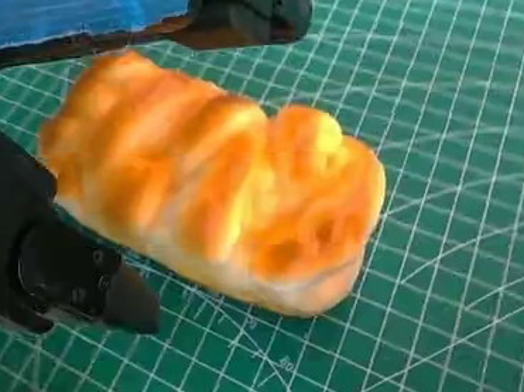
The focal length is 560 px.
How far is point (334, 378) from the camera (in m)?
0.159
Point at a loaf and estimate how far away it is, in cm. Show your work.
Location: (215, 184)
Endpoints: (45, 123), (370, 237)
Apparent span = sqrt((370 - 45)^2 + (237 - 123)^2) = 344 px
Actual span ≈ 10.4 cm
Depth = focal length * actual span / apparent span = 560 * 10.4 / 344 = 16.9 cm
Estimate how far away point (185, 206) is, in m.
0.153
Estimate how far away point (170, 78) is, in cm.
17.7
